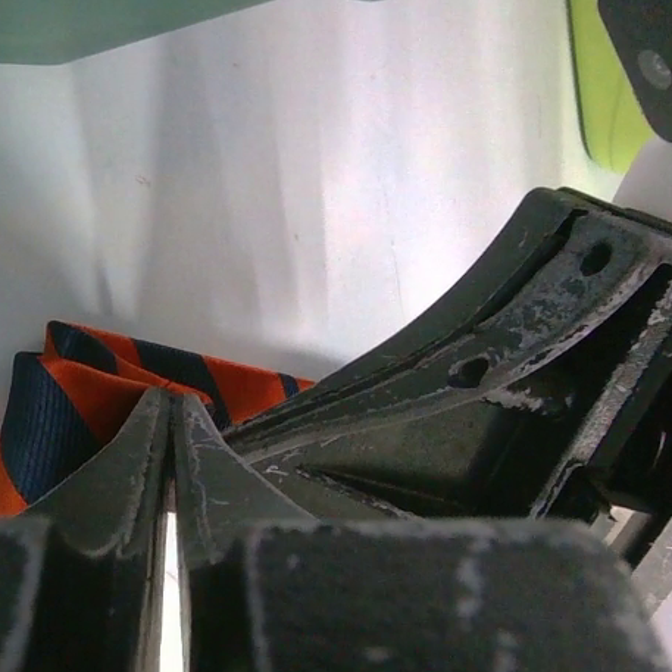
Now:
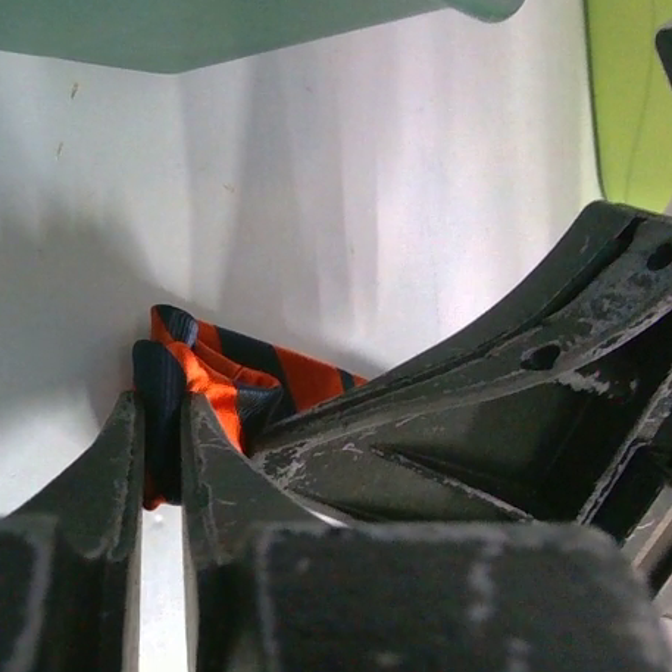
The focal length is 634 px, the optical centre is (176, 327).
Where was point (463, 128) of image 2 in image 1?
[423, 95]
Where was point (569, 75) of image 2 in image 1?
[546, 28]
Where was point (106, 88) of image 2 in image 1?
out of view
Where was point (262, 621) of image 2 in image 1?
on the gripper
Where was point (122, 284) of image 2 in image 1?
[18, 296]
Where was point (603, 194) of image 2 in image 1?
[588, 152]
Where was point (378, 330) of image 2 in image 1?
[331, 323]
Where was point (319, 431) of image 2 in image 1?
[239, 443]
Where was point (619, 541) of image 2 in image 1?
hidden
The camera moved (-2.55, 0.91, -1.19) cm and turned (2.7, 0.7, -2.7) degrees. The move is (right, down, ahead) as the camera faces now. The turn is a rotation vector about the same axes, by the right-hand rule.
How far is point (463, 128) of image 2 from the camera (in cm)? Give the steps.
In image 1: (423, 95)
Lens distortion: small
Corrected for the turn = (423, 95) rotated by (-2.7, -0.7, 2.7) degrees = (420, 141)
Parallax in x = 420 − 463 = -43 px
Pixels from centre = 420 − 176 = 244 px
Depth = (focal length × move right − pixels from centre × move ahead) ÷ parallax = (634 × (-2.55) − 244 × (-1.19)) ÷ (-43) = (-1616.7 − (-290.36)) ÷ (-43) = -1326.34 ÷ (-43) = 30.8 cm
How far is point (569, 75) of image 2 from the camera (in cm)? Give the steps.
In image 1: (546, 28)
Lens distortion: small
Corrected for the turn = (546, 28) rotated by (-2.7, -0.7, 2.7) degrees = (541, 83)
Parallax in x = 541 − 569 = -28 px
Pixels from centre = 541 − 176 = 365 px
Depth = (focal length × move right − pixels from centre × move ahead) ÷ parallax = (634 × (-2.55) − 365 × (-1.19)) ÷ (-28) = (-1616.7 − (-434.35)) ÷ (-28) = -1182.35 ÷ (-28) = 42.2 cm
